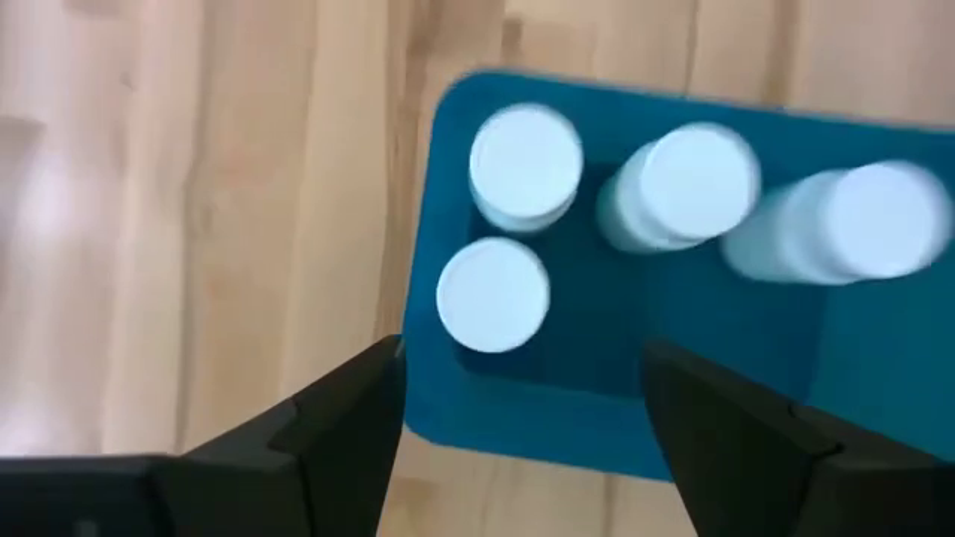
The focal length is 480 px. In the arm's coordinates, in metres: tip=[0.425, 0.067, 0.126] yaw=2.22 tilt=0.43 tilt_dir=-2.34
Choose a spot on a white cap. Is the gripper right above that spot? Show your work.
White cap: pixel (493, 282)
Where the gripper would land: (524, 345)
Error right in the picture ≈ -0.009 m
Error up in the picture ≈ 0.018 m
Picture right, in the arm's axes = (cos(yaw), sin(yaw)) = (cos(2.22), sin(2.22)) = (-0.605, 0.797)
Picture up, in the arm's axes = (-sin(yaw), cos(yaw)) = (-0.797, -0.605)
Move = error right × picture right + error up × picture up = -0.009 × (-0.605, 0.797) + 0.018 × (-0.797, -0.605) = (-0.009, -0.018) m
Target = tip + move = (0.425, 0.067) + (-0.009, -0.018) = (0.416, 0.049) m
Length of the move = √((-0.009)² + (-0.018)²) = 0.02012 m
Lined up (within 0.02 m)? 0.02012 ≥ 0.02, so no
